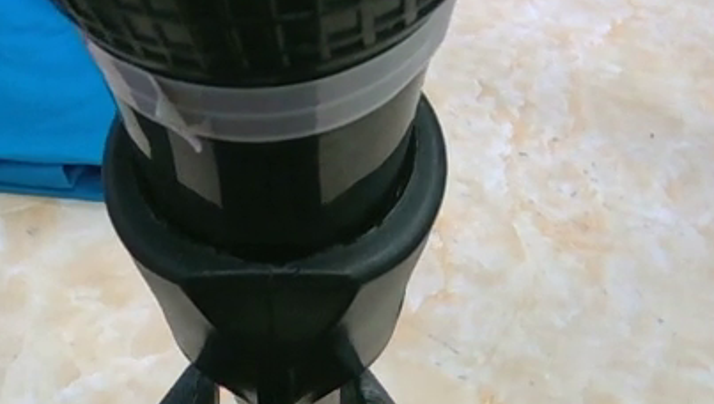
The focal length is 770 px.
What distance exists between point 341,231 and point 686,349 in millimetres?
321

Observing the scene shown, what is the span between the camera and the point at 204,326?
0.10 meters

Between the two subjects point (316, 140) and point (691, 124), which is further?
point (691, 124)

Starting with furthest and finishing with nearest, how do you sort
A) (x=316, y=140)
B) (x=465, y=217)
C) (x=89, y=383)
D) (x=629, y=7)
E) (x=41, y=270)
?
1. (x=629, y=7)
2. (x=465, y=217)
3. (x=41, y=270)
4. (x=89, y=383)
5. (x=316, y=140)

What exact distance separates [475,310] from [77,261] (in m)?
0.19

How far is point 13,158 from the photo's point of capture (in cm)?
37.4

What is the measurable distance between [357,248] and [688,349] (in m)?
0.32

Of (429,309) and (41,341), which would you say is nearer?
(41,341)

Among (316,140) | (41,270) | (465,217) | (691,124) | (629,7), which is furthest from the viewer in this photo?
(629,7)

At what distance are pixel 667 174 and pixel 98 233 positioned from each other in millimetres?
324

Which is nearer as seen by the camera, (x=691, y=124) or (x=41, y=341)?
(x=41, y=341)

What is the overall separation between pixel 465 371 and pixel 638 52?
33.6 cm

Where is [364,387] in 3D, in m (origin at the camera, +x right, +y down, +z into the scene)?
(0.001, 0.032, 0.130)

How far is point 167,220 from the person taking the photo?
0.09 metres

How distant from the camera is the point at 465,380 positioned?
13.12 inches

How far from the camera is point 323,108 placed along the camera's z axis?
72mm

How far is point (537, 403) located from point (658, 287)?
106 mm

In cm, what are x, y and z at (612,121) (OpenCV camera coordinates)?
(15.8, -4.9, 50.6)

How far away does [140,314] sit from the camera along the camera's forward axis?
13.24 inches

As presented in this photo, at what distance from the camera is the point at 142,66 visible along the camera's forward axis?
0.07m

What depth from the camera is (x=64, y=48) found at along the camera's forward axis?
1.505 ft

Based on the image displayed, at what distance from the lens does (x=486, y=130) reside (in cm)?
48.1

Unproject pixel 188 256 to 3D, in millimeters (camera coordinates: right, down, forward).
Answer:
(-20, 7, 91)
